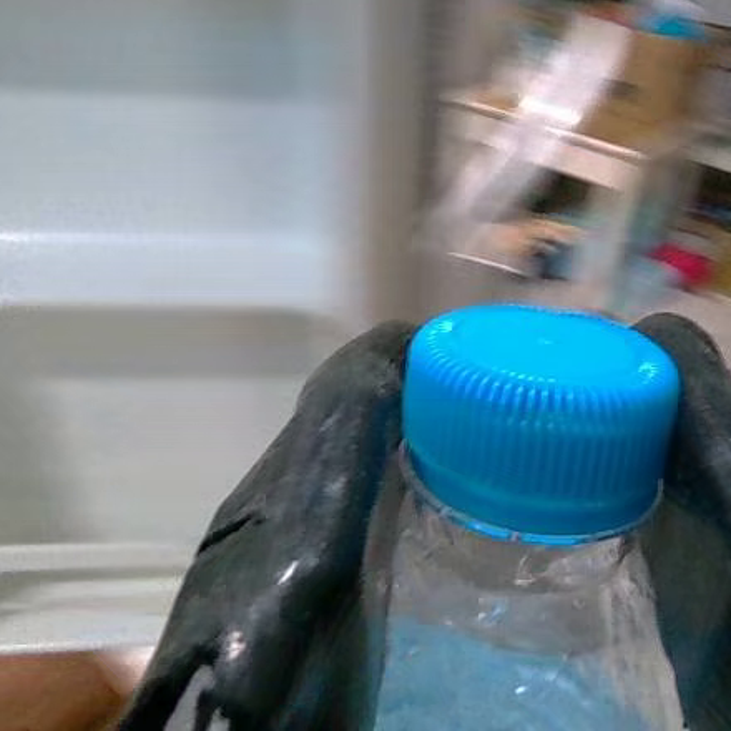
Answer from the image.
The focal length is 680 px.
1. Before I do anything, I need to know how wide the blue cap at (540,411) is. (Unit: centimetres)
2.8 centimetres.
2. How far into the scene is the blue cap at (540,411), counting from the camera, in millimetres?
65 millimetres.
